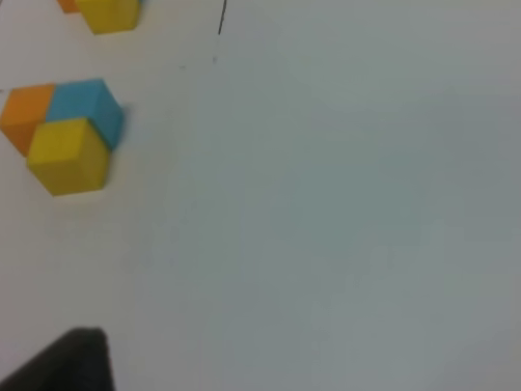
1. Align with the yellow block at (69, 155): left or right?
left
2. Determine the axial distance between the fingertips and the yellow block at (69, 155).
The yellow block at (69, 155): 31.7 centimetres.
